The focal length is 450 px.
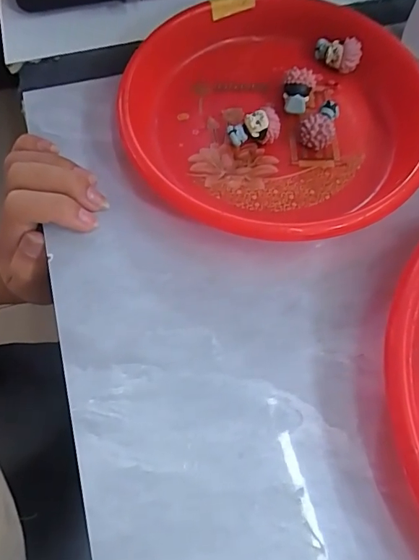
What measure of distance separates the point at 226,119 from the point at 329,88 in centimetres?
7.4

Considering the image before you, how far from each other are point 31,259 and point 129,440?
11.5 centimetres

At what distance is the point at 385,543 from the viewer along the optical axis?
0.19 metres

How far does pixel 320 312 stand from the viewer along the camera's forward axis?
0.753ft

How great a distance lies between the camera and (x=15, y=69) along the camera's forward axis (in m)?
0.30

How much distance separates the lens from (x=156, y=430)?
204 mm

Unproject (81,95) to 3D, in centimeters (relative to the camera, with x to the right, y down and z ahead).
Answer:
(-8.4, -12.0, 29.2)

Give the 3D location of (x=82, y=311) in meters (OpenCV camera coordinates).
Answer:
(-0.064, 0.016, 0.227)

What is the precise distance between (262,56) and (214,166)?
0.10 metres

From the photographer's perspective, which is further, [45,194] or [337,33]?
[337,33]

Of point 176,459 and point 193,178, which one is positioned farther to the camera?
point 193,178

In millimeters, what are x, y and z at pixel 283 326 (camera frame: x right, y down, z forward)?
(37, 23, 225)

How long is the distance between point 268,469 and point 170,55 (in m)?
0.25

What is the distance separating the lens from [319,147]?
0.26 m

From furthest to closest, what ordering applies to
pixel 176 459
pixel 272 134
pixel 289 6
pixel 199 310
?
pixel 289 6 → pixel 272 134 → pixel 199 310 → pixel 176 459

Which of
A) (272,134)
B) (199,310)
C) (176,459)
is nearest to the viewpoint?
(176,459)

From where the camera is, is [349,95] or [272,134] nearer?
[272,134]

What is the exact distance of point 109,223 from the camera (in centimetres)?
25.2

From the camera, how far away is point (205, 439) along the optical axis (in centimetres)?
20.2

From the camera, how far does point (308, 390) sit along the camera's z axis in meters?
0.21

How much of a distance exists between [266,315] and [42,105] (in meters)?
0.20

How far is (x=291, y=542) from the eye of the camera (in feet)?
0.61

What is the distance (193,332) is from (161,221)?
6.8 centimetres
